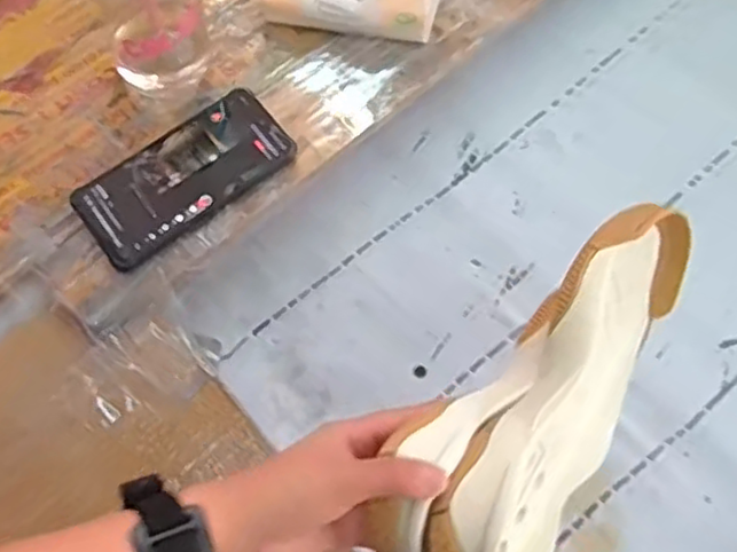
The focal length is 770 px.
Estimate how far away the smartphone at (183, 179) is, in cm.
59.8
